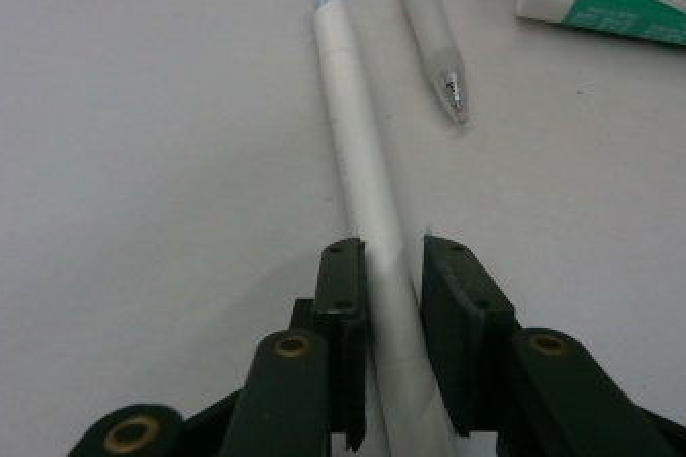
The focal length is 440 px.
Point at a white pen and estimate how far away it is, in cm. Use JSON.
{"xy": [441, 56], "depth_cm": 13.6}
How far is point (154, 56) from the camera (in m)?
0.143
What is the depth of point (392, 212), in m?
0.111
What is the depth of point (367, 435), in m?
0.098
